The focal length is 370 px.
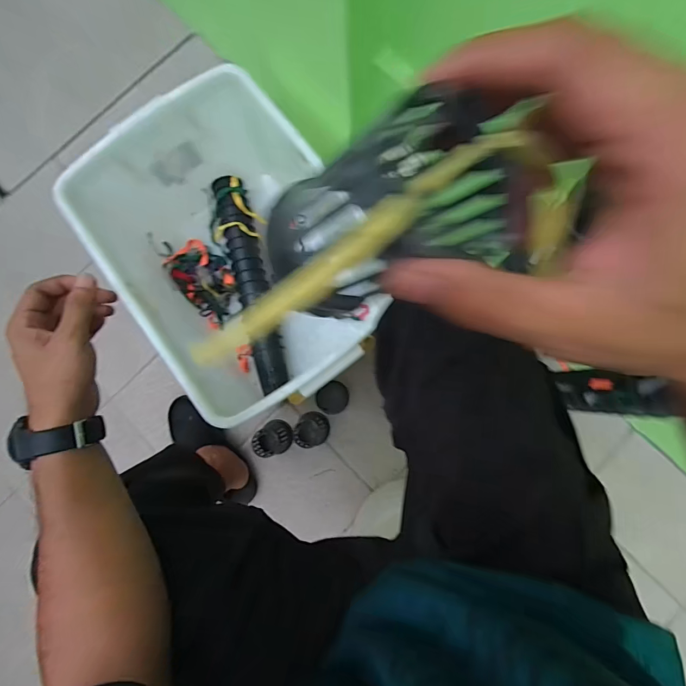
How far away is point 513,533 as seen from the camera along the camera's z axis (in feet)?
1.026

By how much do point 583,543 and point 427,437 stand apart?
157 millimetres

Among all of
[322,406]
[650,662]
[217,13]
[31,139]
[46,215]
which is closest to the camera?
[650,662]

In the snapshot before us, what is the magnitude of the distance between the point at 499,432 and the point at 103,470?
34.5 centimetres

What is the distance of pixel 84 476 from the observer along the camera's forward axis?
305 mm

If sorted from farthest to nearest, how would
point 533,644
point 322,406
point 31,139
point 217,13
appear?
point 217,13
point 31,139
point 322,406
point 533,644

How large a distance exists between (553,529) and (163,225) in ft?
2.725

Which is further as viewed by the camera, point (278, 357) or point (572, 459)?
point (278, 357)

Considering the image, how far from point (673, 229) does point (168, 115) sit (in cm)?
75.1

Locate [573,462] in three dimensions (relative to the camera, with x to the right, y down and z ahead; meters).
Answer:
(0.212, 0.110, 0.336)

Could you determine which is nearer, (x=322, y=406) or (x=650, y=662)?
(x=650, y=662)

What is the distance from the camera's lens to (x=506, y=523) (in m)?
0.314

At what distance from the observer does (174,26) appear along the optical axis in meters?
1.092

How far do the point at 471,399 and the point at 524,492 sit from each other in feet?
0.294

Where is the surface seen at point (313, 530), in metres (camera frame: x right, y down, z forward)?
(-0.061, 0.392, 0.768)

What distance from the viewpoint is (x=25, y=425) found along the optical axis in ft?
0.999

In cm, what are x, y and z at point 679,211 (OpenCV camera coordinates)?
(9.2, -3.6, 9.9)

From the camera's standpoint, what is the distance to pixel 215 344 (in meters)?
0.815

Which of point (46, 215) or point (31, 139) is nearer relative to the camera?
point (46, 215)

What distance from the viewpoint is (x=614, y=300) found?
11.2 centimetres

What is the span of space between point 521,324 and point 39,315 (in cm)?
38.7

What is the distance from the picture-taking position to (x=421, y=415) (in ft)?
1.219

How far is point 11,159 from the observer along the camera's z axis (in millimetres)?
961
